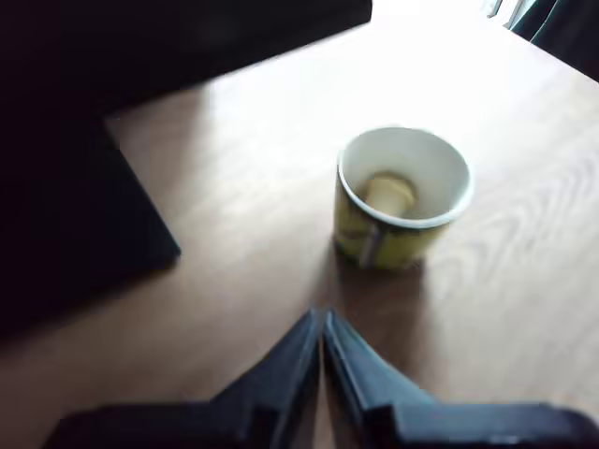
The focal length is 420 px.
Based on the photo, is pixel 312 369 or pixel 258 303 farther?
pixel 258 303

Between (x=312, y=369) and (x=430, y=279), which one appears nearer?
(x=312, y=369)

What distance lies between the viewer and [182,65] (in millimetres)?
239

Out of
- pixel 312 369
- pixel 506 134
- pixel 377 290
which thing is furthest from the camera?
pixel 506 134

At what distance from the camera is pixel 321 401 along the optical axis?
0.259 meters

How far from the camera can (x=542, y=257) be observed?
12.65 inches

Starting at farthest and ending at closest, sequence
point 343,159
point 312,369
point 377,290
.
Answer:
point 377,290 > point 343,159 > point 312,369

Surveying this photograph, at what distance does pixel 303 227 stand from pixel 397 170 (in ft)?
0.267

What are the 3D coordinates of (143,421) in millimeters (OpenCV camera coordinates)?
(-20, 26, 56)

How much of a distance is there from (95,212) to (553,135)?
400 millimetres

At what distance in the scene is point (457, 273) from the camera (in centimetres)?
31.1

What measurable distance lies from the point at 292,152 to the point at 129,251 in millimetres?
156

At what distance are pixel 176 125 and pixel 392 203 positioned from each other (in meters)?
0.206

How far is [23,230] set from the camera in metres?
0.304

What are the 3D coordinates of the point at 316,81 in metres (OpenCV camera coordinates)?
(0.018, -0.142, 0.423)

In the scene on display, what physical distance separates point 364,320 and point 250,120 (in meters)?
0.210

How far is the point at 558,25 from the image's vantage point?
38.50 inches

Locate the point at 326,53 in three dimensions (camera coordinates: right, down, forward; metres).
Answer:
(0.029, -0.181, 0.450)

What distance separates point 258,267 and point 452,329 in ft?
0.457

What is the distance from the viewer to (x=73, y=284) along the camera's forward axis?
28.3cm

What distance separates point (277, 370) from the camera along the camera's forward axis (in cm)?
9.2

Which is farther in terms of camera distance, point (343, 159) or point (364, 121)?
point (364, 121)

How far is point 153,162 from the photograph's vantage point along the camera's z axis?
0.356 m
